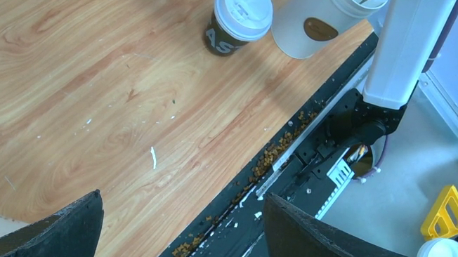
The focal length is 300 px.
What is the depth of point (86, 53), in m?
0.450
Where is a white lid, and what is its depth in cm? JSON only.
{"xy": [441, 251], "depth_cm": 56.2}
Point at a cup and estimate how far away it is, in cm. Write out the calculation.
Pixel: (240, 22)
Opposite edges: (208, 23), (271, 23)
Apparent size = 271 − 208 = 63 px
Real size ≈ 9.0 cm
Depth = focal length × real size / apparent size = 300 × 9.0 / 63 = 42.9 cm
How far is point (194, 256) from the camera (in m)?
0.457
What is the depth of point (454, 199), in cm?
61.4
